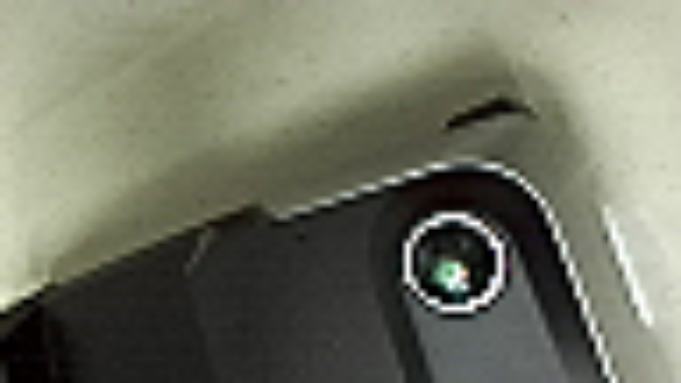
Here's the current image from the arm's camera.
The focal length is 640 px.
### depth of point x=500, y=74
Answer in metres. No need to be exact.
About 0.62 m from the camera.

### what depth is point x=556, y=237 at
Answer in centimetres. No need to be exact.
The depth is 33 cm.

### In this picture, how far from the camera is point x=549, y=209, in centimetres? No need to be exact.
The camera is 34 cm from point x=549, y=209.

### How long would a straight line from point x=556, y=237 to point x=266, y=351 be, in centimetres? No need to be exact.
Roughly 19 cm in a straight line.

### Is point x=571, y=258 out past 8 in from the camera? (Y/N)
Y

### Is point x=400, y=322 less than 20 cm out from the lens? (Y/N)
N

